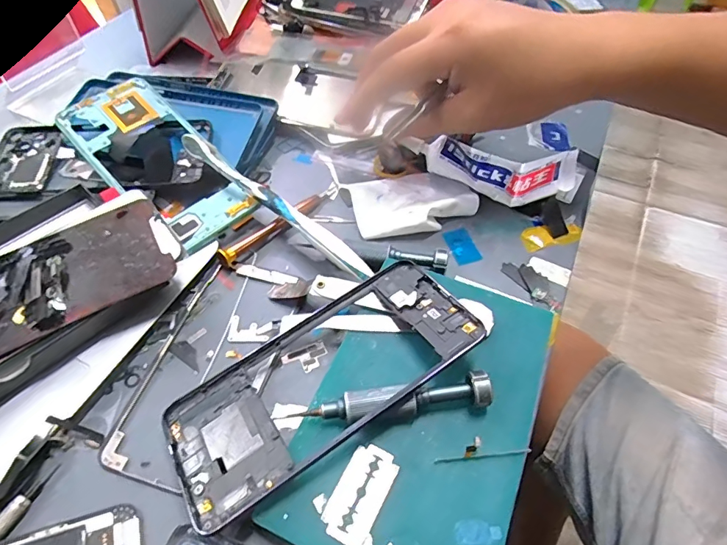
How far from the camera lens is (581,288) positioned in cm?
113.0

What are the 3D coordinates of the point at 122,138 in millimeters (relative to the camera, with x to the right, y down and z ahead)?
(-179, -100, 337)

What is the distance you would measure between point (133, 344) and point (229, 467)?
0.10 m

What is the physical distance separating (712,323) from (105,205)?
1.28 m

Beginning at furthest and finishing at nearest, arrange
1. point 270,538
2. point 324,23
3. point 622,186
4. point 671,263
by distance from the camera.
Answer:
point 622,186
point 671,263
point 324,23
point 270,538

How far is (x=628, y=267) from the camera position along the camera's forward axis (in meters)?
1.20

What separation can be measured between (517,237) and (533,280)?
0.04m

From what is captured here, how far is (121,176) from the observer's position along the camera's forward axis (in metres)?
0.34

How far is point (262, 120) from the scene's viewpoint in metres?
0.38

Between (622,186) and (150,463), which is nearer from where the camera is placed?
(150,463)

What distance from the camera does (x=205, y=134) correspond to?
1.191ft

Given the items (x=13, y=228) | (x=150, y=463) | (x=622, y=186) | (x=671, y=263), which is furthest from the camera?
(x=622, y=186)

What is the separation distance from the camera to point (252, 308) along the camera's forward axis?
11.37 inches

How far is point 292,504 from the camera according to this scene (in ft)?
0.68

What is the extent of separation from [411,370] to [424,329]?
0.02m

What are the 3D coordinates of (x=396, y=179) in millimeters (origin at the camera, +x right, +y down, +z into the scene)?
(26, -73, 356)

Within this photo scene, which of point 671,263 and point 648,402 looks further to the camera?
point 671,263

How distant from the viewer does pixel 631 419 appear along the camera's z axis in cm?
45.6

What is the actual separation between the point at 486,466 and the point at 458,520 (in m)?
0.03

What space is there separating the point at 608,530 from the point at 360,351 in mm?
378

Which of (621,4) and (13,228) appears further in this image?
(621,4)

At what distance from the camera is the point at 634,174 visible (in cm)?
139.3

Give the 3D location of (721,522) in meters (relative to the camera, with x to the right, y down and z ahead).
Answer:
(0.314, 0.220, 0.398)
